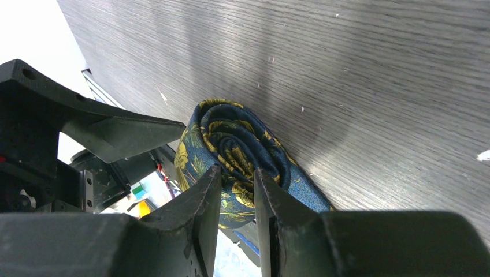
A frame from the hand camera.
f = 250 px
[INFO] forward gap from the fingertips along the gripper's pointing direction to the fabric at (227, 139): 2 cm
